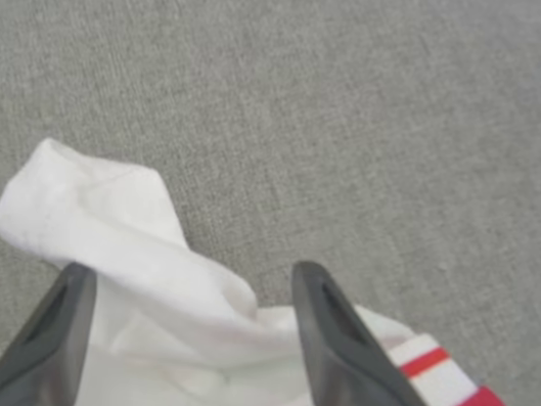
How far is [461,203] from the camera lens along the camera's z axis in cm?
16.6

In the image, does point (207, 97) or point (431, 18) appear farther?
point (431, 18)

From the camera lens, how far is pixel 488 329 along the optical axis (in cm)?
15.1

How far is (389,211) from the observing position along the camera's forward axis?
0.522 feet

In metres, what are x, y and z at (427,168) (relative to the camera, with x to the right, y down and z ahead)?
(0.049, -0.011, 0.168)

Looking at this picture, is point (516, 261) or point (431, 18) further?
point (431, 18)

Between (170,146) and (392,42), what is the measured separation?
0.288 feet

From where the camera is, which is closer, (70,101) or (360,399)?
(360,399)

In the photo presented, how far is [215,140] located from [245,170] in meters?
0.01

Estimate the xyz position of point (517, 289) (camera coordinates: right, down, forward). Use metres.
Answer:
(0.072, 0.026, 0.158)

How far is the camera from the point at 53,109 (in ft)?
0.49

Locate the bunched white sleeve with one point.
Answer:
[109, 223]

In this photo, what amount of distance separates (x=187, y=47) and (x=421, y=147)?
3.25 inches

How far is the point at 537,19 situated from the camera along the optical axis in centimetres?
20.9

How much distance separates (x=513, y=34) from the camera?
7.96 inches

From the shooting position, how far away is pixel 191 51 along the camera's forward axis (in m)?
0.17

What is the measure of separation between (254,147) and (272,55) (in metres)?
0.04

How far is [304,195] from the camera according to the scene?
15.5 centimetres
